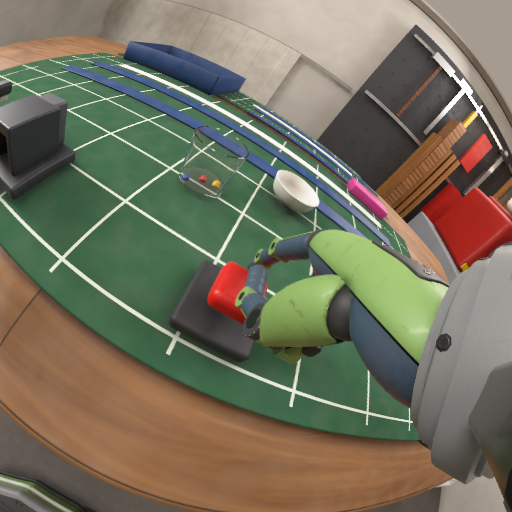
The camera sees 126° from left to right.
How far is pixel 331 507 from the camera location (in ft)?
0.522

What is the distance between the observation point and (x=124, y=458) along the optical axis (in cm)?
12.4

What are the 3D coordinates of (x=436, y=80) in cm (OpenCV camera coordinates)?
(189.1, -183.9, 140.1)

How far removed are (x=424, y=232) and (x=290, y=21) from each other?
258.6 cm

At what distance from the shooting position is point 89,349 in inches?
6.58

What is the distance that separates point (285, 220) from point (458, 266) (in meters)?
1.892

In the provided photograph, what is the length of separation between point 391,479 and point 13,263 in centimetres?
61.9

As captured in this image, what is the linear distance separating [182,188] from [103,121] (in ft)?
0.824

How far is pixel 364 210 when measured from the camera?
2.595 ft

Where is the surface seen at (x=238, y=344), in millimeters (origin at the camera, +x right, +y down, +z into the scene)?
(-17, 88, 221)

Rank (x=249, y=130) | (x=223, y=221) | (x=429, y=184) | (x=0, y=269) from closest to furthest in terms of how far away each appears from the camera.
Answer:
(x=0, y=269) < (x=223, y=221) < (x=249, y=130) < (x=429, y=184)

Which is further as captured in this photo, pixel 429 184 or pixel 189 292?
pixel 429 184

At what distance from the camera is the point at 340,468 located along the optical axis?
0.669 ft

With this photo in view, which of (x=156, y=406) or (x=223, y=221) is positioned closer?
(x=156, y=406)

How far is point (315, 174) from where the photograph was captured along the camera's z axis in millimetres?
728

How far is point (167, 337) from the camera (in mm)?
209

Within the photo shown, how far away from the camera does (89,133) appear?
1.001 ft

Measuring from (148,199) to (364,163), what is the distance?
8.619 ft

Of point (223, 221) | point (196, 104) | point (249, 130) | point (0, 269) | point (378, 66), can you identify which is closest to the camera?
point (0, 269)

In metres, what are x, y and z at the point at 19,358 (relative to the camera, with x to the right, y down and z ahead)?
(-0.216, 0.094, 0.117)

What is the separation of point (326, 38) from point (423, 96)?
1.185 metres

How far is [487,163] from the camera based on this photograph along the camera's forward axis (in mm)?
1684

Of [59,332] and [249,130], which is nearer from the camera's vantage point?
[59,332]
